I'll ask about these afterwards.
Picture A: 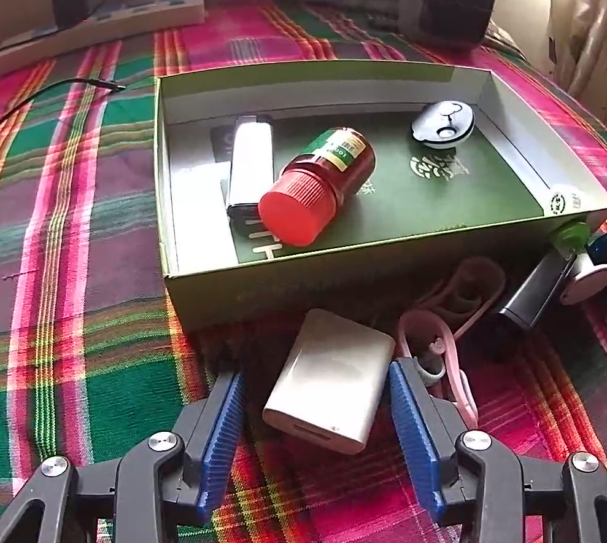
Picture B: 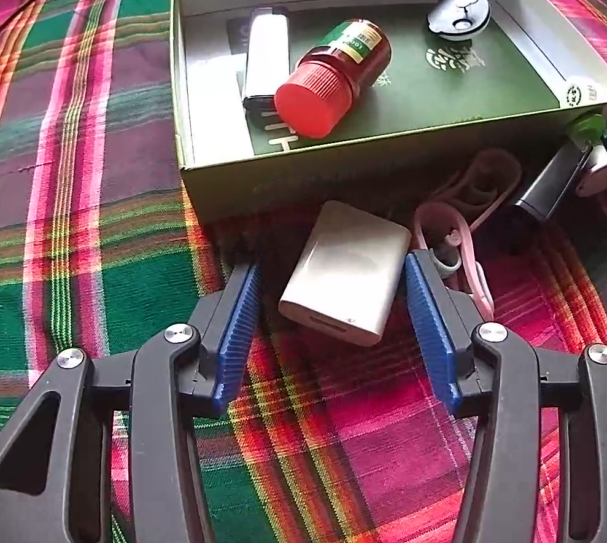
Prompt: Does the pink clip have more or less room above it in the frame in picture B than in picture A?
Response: less

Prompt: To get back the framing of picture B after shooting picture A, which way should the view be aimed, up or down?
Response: down

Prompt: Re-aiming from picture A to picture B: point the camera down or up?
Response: down

